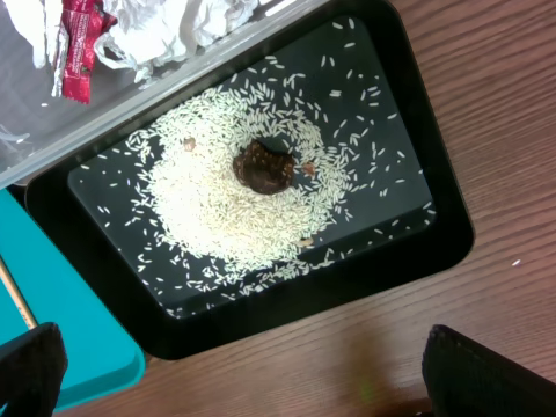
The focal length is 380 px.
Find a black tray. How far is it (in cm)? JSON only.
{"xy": [409, 258], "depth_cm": 28.0}
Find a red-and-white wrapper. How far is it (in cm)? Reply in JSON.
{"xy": [77, 71], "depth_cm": 22.1}
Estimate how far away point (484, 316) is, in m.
0.32
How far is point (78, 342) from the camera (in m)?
0.38
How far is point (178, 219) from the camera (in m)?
0.30
